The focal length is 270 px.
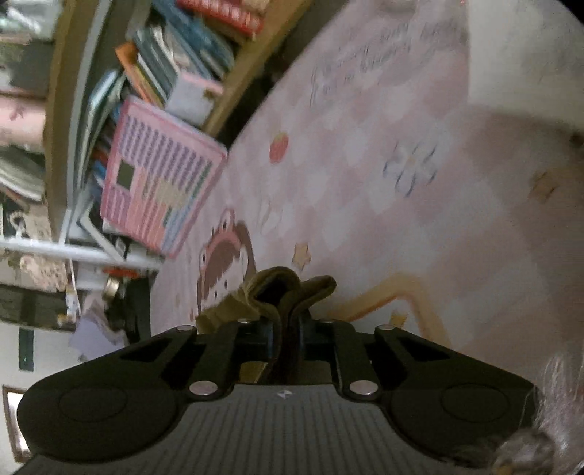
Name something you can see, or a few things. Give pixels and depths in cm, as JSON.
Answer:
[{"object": "pink toy tablet", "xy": [157, 179], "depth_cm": 46.1}, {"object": "mat", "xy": [383, 164], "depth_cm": 18.8}, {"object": "garment", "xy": [277, 289], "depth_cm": 12.9}]

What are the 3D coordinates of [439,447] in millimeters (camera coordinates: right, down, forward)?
(30, 38, 34)

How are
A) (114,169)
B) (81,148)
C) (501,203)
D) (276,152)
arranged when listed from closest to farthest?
1. (501,203)
2. (276,152)
3. (81,148)
4. (114,169)

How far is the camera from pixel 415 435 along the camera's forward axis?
3.9 cm

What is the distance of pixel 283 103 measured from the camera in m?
0.314

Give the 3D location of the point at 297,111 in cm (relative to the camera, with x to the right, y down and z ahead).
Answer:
(1.7, -15.0, 28.5)

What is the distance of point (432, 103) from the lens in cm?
15.4

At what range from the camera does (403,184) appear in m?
0.172

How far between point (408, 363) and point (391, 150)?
0.536 ft

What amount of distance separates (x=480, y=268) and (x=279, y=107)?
29.4cm

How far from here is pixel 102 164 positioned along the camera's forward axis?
0.483m

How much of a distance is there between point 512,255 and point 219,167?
0.418 m

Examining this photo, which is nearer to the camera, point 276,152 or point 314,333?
point 314,333

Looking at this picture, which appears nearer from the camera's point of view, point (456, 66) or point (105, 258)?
point (456, 66)

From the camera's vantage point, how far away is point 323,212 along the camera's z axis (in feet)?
0.765

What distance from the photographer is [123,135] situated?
40.4 cm

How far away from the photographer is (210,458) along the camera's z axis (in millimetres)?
36

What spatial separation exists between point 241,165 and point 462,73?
0.309 m
